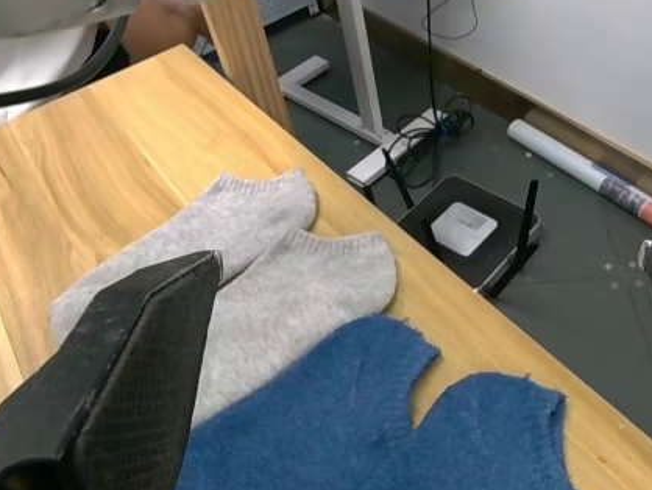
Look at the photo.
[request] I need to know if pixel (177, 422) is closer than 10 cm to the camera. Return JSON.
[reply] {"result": true}
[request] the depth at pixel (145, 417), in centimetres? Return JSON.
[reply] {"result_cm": 7.5}
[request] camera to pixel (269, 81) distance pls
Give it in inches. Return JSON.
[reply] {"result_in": 24.1}
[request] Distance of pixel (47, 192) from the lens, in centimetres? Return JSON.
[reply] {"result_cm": 52.4}
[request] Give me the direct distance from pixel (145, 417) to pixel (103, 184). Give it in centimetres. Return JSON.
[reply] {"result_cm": 47.2}
